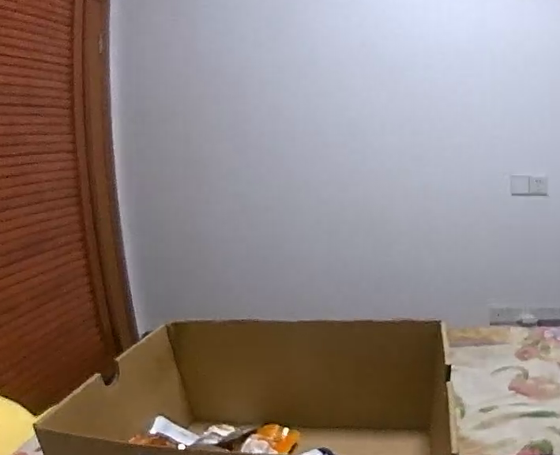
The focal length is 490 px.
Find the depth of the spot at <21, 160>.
Depth: 108.7 cm.

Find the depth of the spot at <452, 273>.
Depth: 207.4 cm.

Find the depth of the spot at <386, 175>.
Depth: 209.5 cm.

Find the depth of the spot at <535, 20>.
Depth: 181.9 cm.

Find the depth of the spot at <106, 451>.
Depth: 29.2 cm.

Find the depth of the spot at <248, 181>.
Depth: 226.1 cm.

